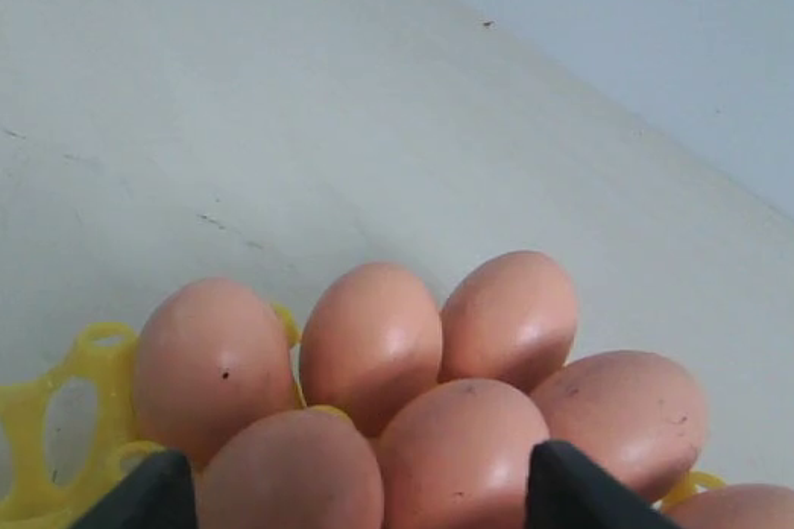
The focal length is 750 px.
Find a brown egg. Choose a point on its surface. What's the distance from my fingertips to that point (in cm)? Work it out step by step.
Where the fingertips would meet: at (359, 502), depth ≈ 12.0 cm
Brown egg: at (371, 338), depth ≈ 20.6 cm
Ahead = object depth − fingertip depth = 20.6 − 12.0 = 8.6 cm
Right of the fingertips ≈ 0.4 cm
Down from the fingertips ≈ -2.1 cm
Straight-line distance = √(ahead² + right² + down²) = √(8.6² + 0.4² + (-2.1)²) = 8.9 cm
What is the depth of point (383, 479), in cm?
17.9
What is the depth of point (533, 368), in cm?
22.6
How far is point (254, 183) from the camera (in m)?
0.38
